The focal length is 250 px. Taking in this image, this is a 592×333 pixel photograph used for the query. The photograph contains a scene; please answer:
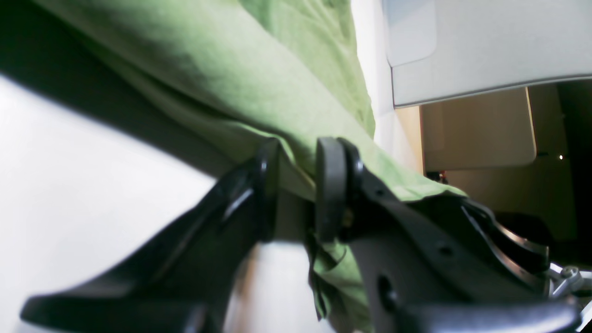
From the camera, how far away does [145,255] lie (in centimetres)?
5.7

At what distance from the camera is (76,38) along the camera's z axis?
0.293 ft
